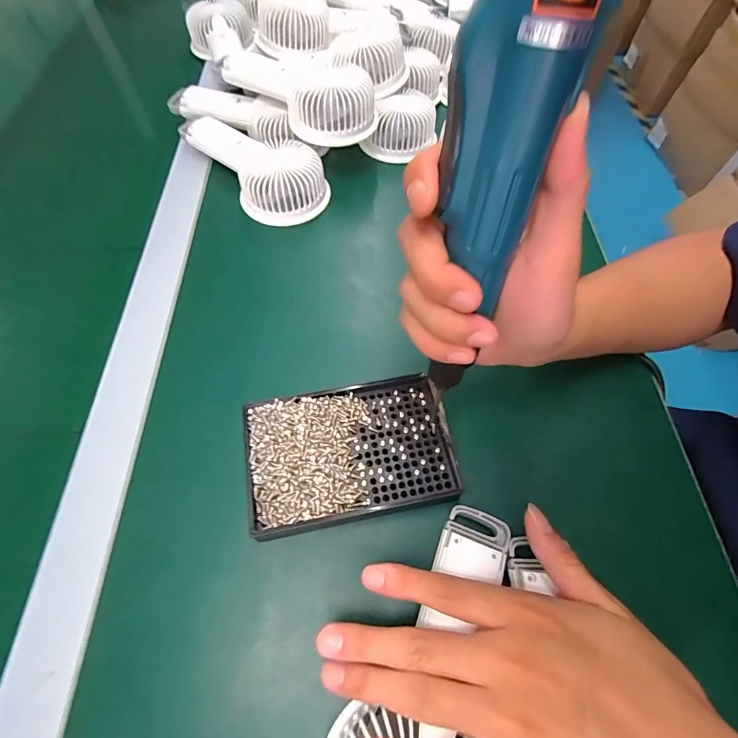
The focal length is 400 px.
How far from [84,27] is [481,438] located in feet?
4.061

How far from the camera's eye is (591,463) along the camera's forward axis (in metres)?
0.332

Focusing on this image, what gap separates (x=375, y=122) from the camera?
40.6 centimetres

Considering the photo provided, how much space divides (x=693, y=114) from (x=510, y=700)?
6.315 feet

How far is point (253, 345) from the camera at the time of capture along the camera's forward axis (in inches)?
18.36

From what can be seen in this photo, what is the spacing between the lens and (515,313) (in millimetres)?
197

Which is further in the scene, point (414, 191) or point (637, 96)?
point (637, 96)

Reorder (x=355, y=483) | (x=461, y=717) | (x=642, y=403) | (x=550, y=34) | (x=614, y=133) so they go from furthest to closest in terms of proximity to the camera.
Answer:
(x=614, y=133) → (x=642, y=403) → (x=355, y=483) → (x=461, y=717) → (x=550, y=34)

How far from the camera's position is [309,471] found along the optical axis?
0.260 metres

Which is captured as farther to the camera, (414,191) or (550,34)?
(414,191)

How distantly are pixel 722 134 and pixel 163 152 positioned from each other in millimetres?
1805

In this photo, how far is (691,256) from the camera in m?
0.291

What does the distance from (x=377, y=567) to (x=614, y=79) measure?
2327 millimetres

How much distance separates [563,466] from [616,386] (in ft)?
0.261

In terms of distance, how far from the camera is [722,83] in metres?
1.312

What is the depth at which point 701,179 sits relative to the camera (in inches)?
57.09

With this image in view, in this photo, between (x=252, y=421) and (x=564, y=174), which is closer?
(x=564, y=174)

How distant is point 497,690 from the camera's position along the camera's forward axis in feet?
0.596

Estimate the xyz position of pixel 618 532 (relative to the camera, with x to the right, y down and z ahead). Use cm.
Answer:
(19.5, 12.8, 31.1)

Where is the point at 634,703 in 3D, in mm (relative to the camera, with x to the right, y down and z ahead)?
(111, 140, 167)

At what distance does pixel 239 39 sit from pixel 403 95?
0.852 feet

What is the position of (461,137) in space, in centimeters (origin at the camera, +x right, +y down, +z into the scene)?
(3.4, -8.7, 14.9)

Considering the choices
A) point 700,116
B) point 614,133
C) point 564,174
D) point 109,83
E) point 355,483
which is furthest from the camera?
point 614,133
